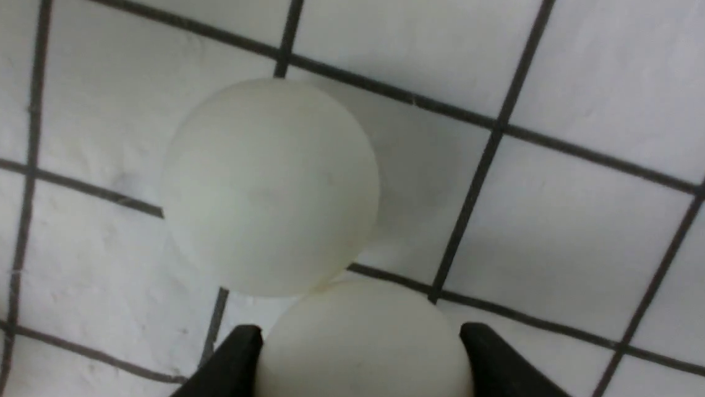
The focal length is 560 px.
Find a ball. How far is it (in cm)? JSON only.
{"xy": [365, 370], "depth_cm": 8.7}
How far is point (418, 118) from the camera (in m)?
0.119
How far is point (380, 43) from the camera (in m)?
0.115
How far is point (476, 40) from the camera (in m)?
0.115
